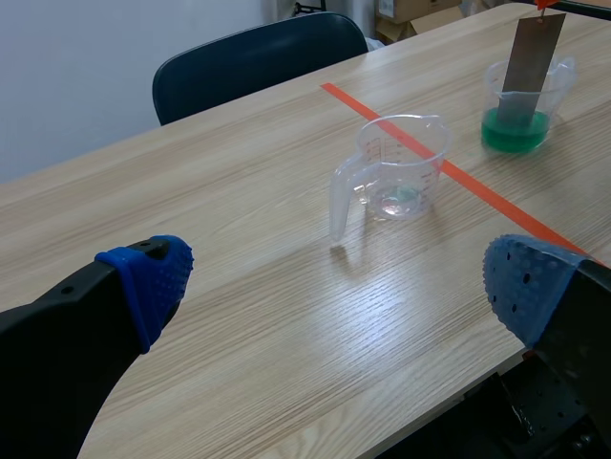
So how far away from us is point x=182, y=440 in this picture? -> Roughly 28.9 cm
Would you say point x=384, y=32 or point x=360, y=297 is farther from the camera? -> Point x=384, y=32
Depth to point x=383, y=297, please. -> Roughly 35.2 cm
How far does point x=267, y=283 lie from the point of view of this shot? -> Roughly 38.2 cm
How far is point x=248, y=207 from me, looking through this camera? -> Roughly 46.8 cm
